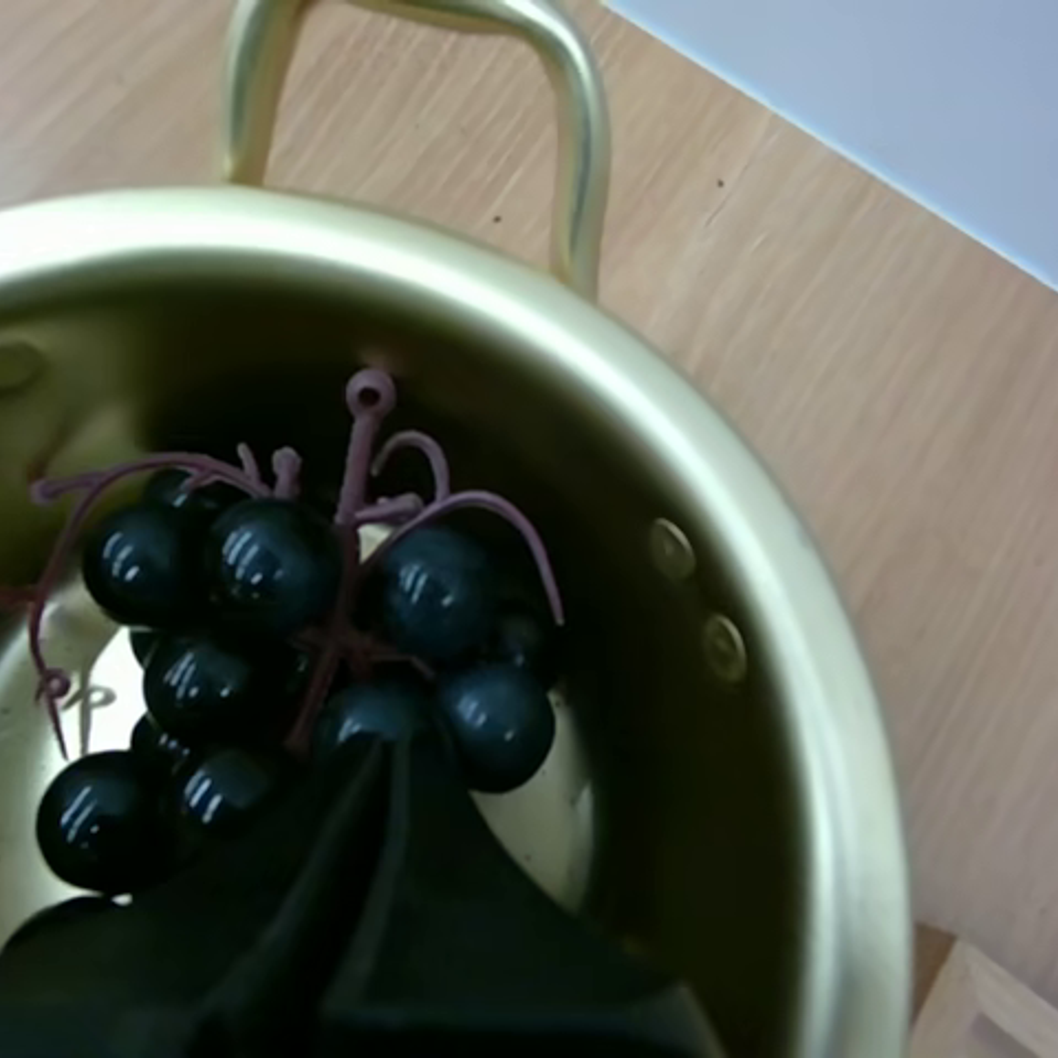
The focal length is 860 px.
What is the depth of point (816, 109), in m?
0.212
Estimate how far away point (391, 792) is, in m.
0.100
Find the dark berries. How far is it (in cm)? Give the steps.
Pixel: (276, 629)
Edges: (205, 555), (339, 582)
Size in pixels = sqrt((339 - 205)^2 + (582 - 555)^2) = 137 px
Real size ≈ 2.0 cm
Depth = focal length * real size / size in pixels = 860 * 2.0 / 137 = 12.6 cm
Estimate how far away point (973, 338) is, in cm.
20.0
